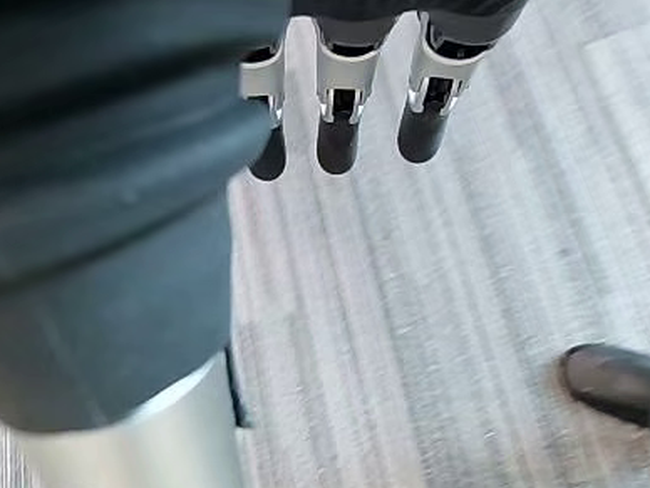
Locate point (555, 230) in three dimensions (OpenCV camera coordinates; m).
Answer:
(0.238, -0.015, 0.542)

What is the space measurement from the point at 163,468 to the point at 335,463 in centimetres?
52.6

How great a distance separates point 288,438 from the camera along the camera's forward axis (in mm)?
569

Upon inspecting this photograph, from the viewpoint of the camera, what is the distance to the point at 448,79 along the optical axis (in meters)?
0.142

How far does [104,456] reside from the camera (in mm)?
64

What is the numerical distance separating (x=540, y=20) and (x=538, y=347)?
35.7 centimetres

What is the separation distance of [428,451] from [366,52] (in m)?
0.481

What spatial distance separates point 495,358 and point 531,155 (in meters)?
0.218

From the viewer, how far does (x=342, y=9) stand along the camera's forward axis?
0.295 feet

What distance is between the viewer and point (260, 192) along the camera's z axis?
2.055 ft

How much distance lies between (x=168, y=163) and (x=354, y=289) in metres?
0.529

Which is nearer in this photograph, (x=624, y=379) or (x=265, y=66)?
(x=265, y=66)

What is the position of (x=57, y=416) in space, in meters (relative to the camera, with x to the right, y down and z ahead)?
(-0.033, 0.021, 0.062)

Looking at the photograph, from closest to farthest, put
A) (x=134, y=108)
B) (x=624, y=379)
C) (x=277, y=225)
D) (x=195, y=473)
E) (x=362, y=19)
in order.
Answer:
(x=134, y=108) → (x=195, y=473) → (x=362, y=19) → (x=624, y=379) → (x=277, y=225)

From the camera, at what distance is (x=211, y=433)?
0.072m

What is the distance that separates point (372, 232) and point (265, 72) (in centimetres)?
45.7

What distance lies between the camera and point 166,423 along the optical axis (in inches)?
2.58

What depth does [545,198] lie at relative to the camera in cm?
54.7

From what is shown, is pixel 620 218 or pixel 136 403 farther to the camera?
pixel 620 218

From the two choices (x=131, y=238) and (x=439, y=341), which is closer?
(x=131, y=238)

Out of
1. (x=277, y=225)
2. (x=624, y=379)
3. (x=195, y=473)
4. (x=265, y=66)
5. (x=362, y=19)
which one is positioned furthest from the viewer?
(x=277, y=225)

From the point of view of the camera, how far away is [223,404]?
75 millimetres

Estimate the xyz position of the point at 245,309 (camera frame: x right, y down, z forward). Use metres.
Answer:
(-0.095, 0.077, 0.608)
